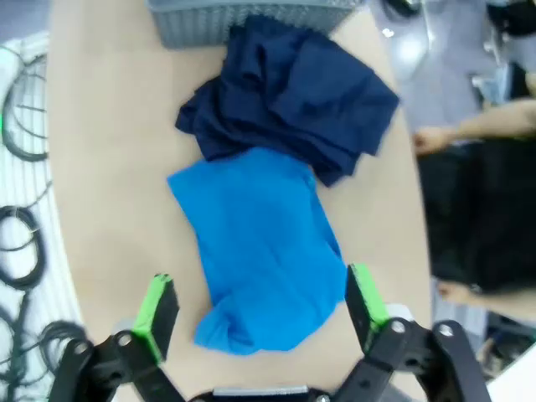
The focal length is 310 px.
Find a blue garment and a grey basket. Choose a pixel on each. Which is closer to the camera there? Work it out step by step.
Blue garment: at (270, 253), depth ≈ 39.4 cm
Grey basket: at (187, 23), depth ≈ 33.8 cm
Compare the depths: 33.8 < 39.4
Answer: grey basket
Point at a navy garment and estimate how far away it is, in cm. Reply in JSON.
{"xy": [289, 94], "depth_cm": 34.2}
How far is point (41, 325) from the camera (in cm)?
49.4
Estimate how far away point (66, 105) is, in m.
0.379
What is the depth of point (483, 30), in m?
1.673
